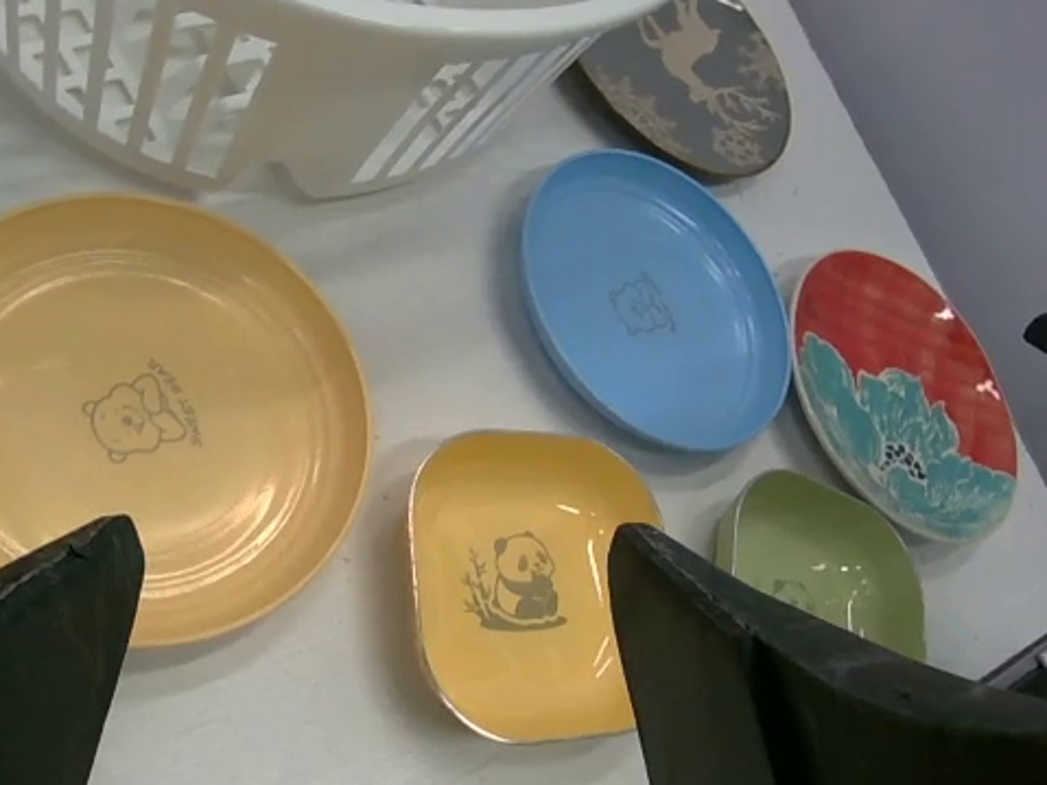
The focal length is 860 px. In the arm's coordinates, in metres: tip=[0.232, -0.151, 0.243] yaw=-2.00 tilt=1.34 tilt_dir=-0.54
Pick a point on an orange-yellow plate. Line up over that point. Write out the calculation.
Orange-yellow plate: pixel (103, 353)
Where the gripper would land: (136, 699)
Offset right in the picture ≈ -0.035 m
Offset up in the picture ≈ 0.144 m
Picture right, in the arm's axes = (cos(yaw), sin(yaw)) = (cos(-2.00), sin(-2.00)) = (-0.416, -0.909)
Picture up, in the arm's axes = (-sin(yaw), cos(yaw)) = (0.909, -0.416)
Move = offset right × picture right + offset up × picture up = -0.035 × (-0.416, -0.909) + 0.144 × (0.909, -0.416) = (0.145, -0.028) m
New position = tip + move = (0.232, -0.151) + (0.145, -0.028) = (0.377, -0.179) m
Distance to move = √(0.145² + (-0.028)²) = 0.148 m
Lined up to begin with (within 0.02 m)? 0.148 ≥ 0.02, so no
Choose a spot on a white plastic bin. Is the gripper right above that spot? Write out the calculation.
White plastic bin: pixel (346, 47)
Where the gripper would land: (136, 699)
Offset right in the picture ≈ 0.020 m
Offset up in the picture ≈ 0.213 m
Picture right, in the arm's axes = (cos(yaw), sin(yaw)) = (cos(-2.00), sin(-2.00)) = (-0.416, -0.909)
Picture up, in the arm's axes = (-sin(yaw), cos(yaw)) = (0.909, -0.416)
Move = offset right × picture right + offset up × picture up = 0.020 × (-0.416, -0.909) + 0.213 × (0.909, -0.416) = (0.185, -0.107) m
New position = tip + move = (0.232, -0.151) + (0.185, -0.107) = (0.417, -0.258) m
Distance to move = √(0.185² + (-0.107)²) = 0.214 m
Lined up (within 0.02 m)? 0.214 ≥ 0.02, so no
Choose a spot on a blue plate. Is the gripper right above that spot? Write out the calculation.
Blue plate: pixel (652, 298)
Where the gripper would land: (136, 699)
Offset right in the picture ≈ 0.278 m
Offset up in the picture ≈ 0.258 m
Picture right, in the arm's axes = (cos(yaw), sin(yaw)) = (cos(-2.00), sin(-2.00)) = (-0.416, -0.909)
Picture up, in the arm's axes = (-sin(yaw), cos(yaw)) = (0.909, -0.416)
Move = offset right × picture right + offset up × picture up = 0.278 × (-0.416, -0.909) + 0.258 × (0.909, -0.416) = (0.119, -0.360) m
New position = tip + move = (0.232, -0.151) + (0.119, -0.360) = (0.351, -0.511) m
Distance to move = √(0.119² + (-0.360)²) = 0.379 m
Lined up (within 0.02 m)? 0.379 ≥ 0.02, so no
